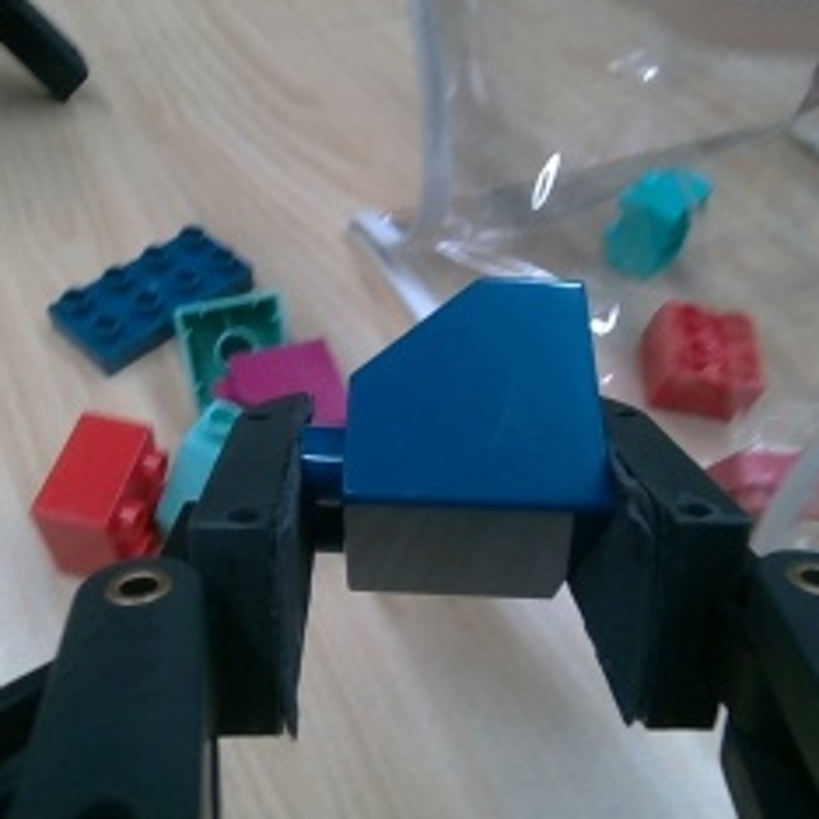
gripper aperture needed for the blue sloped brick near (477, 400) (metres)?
Roughly 0.030 metres.
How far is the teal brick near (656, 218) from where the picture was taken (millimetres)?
Roughly 281 millimetres.
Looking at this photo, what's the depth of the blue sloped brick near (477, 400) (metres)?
Roughly 0.091 metres.
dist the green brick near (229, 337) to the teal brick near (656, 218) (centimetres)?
Roughly 16.3 centimetres.
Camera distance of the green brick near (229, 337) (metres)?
Roughly 0.235 metres.
